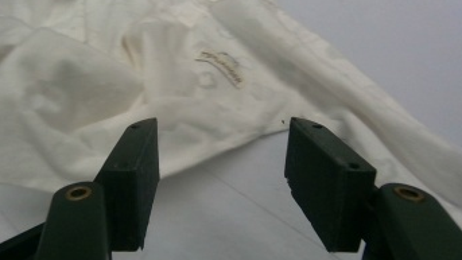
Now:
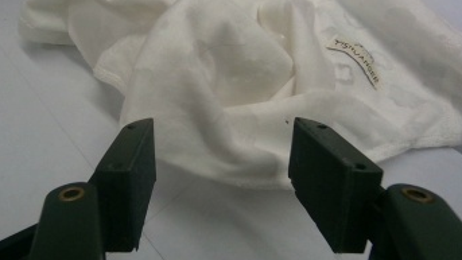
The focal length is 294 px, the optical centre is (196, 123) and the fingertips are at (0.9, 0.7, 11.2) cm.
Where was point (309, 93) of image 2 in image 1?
[152, 103]
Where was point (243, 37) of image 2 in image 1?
[87, 67]
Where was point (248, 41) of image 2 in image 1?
[93, 69]
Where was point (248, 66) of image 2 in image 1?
[98, 90]
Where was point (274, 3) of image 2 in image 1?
[133, 29]
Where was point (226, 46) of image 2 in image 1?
[72, 78]
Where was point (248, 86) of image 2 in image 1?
[104, 105]
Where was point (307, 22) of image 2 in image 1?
[164, 41]
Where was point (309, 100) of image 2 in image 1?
[152, 108]
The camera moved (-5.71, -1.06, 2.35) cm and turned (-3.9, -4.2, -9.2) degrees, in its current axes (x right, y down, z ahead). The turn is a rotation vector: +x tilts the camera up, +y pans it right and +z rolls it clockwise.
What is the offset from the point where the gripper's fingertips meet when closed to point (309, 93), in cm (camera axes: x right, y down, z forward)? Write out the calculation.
In image 1: (152, 103)
Lens distortion: small
With the camera's turn undone = (152, 103) rotated by (3.9, 4.2, 9.2) degrees = (179, 78)
Shift in x = 179 − 309 = -130 px
Pixels from centre = 179 − 196 = -17 px
Depth = (focal length × move right − pixels from centre × move ahead) ÷ shift = (294 × (-5.71) − (-17) × 2.35) ÷ (-130) = (-1678.74 − (-39.95)) ÷ (-130) = -1638.79 ÷ (-130) = 12.6 cm
Right of the camera = (x − centre x) × depth ÷ focal length = (309 − 196) × 12.6 ÷ 294 = 4.8 cm
Down from the camera = (y − centre y) × depth ÷ focal length = (93 − 123) × 12.6 ÷ 294 = -1.3 cm
From the fingertips = (right, down, depth) − fingertips = (4.8, -1.3, 12.6) − (0.9, 0.7, 11.2) = (3.9, -2.0, 1.4) cm
Between the fingers? no
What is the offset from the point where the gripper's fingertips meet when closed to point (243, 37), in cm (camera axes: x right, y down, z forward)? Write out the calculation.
In image 1: (87, 67)
Lens distortion: small
With the camera's turn undone = (87, 67) rotated by (3.9, 4.2, 9.2) degrees = (121, 33)
Shift in x = 121 − 243 = -122 px
Pixels from centre = 121 − 196 = -75 px
Depth = (focal length × move right − pixels from centre × move ahead) ÷ shift = (294 × (-5.71) − (-75) × 2.35) ÷ (-122) = (-1678.74 − (-176.25)) ÷ (-122) = -1502.49 ÷ (-122) = 12.3 cm
Right of the camera = (x − centre x) × depth ÷ focal length = (243 − 196) × 12.3 ÷ 294 = 2.0 cm
Down from the camera = (y − centre y) × depth ÷ focal length = (37 − 123) × 12.3 ÷ 294 = -3.6 cm
From the fingertips = (right, down, depth) − fingertips = (2.0, -3.6, 12.3) − (0.9, 0.7, 11.2) = (1.1, -4.3, 1.1) cm
Between the fingers? no
